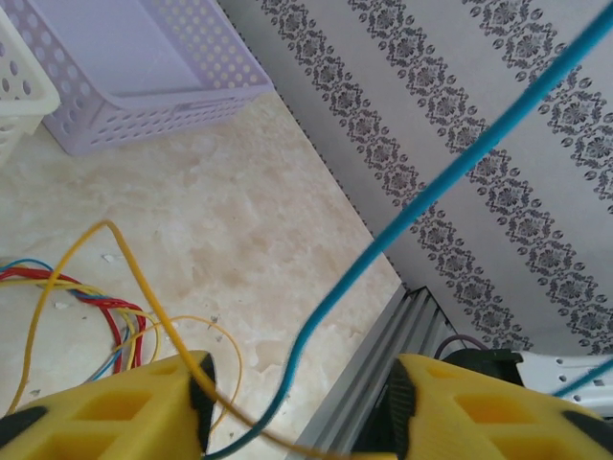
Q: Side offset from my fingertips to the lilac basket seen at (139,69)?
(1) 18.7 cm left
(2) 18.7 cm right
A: (1)
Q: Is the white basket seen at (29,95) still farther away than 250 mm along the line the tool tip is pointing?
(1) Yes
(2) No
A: (2)
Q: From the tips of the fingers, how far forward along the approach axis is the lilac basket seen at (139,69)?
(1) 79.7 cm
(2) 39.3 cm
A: (2)
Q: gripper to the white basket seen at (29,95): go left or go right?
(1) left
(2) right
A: (1)
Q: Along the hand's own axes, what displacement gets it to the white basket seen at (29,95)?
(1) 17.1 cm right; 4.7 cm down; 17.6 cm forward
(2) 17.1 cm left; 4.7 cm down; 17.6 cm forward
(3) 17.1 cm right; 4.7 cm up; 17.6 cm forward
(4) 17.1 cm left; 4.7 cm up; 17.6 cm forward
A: (4)
